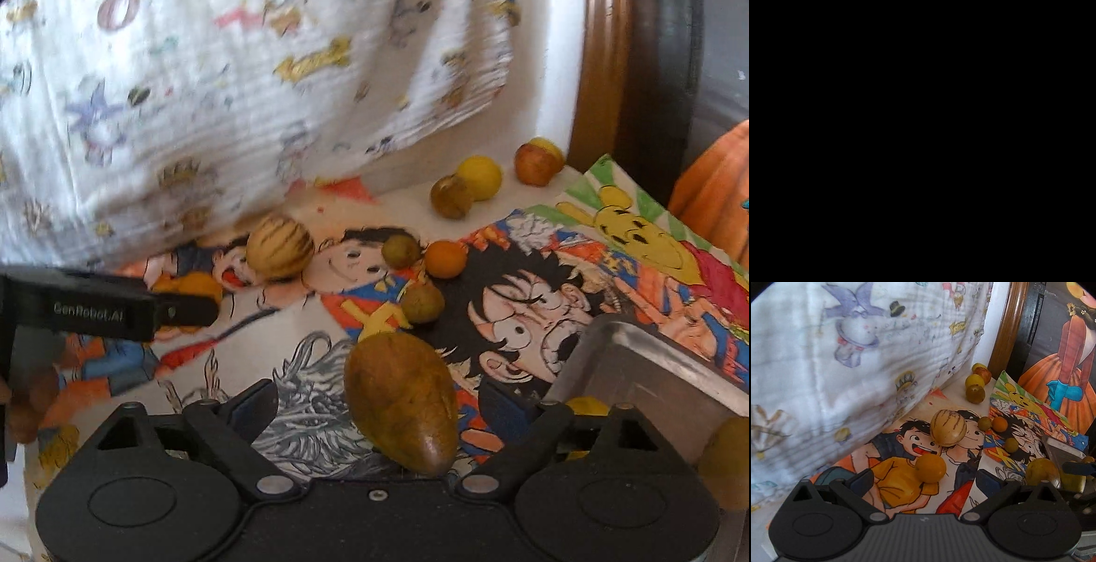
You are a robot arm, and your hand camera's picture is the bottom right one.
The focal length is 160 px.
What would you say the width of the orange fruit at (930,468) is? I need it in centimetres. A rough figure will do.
3 centimetres
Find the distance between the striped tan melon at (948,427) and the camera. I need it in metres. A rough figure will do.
0.21 metres
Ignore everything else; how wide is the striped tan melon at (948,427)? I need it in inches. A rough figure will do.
2 inches
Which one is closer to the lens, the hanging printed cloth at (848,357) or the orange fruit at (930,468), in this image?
The hanging printed cloth
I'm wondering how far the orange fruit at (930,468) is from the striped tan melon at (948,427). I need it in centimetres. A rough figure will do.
6 centimetres
